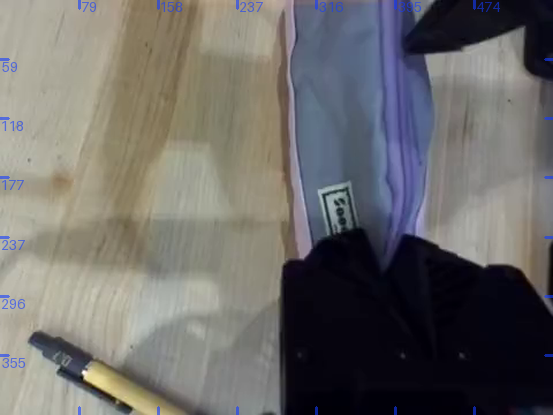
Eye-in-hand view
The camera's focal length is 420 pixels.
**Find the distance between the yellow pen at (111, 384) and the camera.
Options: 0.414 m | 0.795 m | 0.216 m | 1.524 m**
0.216 m

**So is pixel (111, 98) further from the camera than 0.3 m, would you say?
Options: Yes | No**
No

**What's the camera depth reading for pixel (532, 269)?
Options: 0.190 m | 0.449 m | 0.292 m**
0.292 m

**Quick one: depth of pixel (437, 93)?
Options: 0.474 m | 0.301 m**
0.301 m

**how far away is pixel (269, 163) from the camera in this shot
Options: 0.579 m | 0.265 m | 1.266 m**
0.265 m

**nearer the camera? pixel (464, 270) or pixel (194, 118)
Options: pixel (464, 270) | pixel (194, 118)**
pixel (464, 270)

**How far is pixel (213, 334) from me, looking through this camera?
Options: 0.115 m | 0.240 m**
0.240 m

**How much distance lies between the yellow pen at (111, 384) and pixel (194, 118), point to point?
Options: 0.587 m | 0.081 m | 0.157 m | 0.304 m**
0.157 m

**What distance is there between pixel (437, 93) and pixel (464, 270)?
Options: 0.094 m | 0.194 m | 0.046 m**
0.194 m

